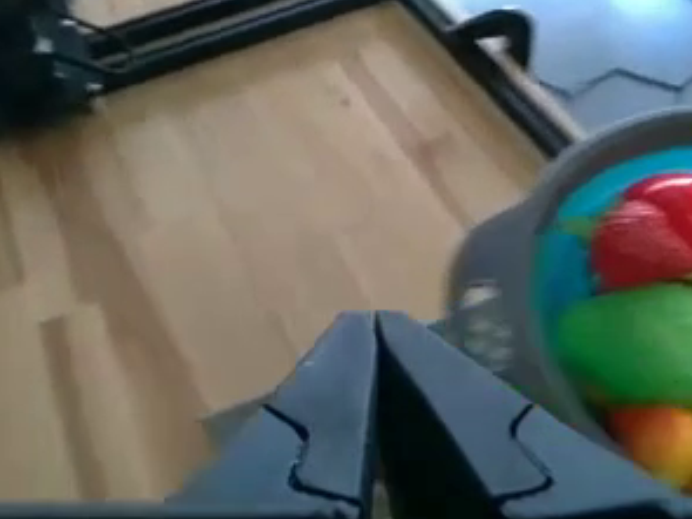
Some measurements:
<question>What's the camera depth reading for pixel x=489, y=97?
(a) 38.1 cm
(b) 65.6 cm</question>
<answer>(b)</answer>
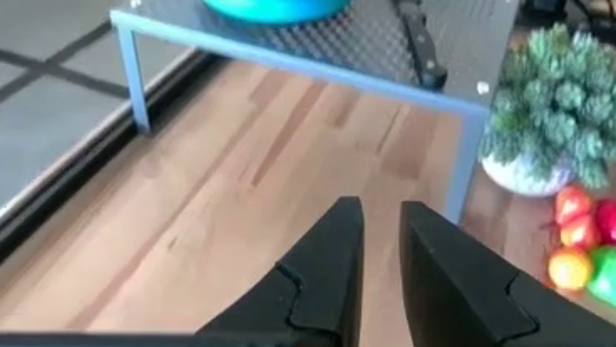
<question>What's the camera depth reading for pixel x=153, y=326?
(a) 39.5 cm
(b) 125.3 cm
(c) 70.4 cm</question>
<answer>(a)</answer>
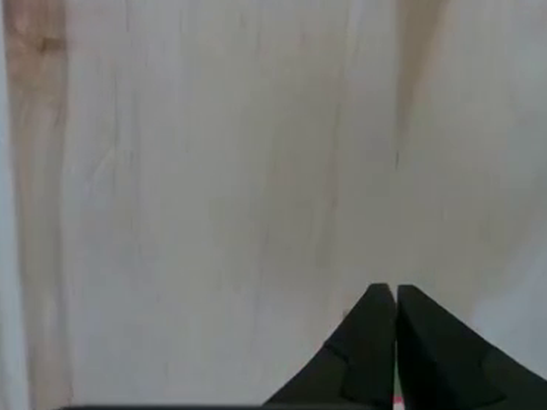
<question>What's the camera depth reading for pixel x=363, y=212?
(a) 32.6 cm
(b) 13.4 cm
(c) 20.9 cm
(d) 8.6 cm</question>
<answer>(b)</answer>
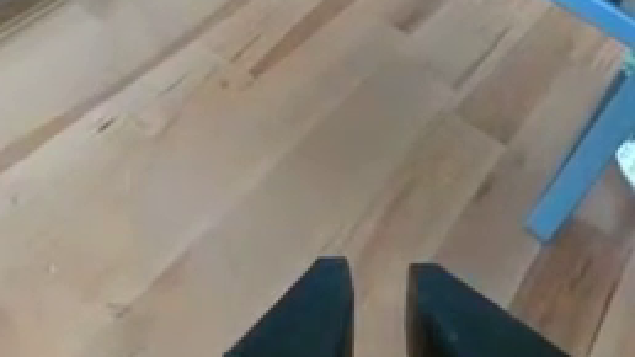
<question>What's the camera depth reading for pixel x=55, y=99?
(a) 75.1 cm
(b) 39.8 cm</question>
<answer>(b)</answer>
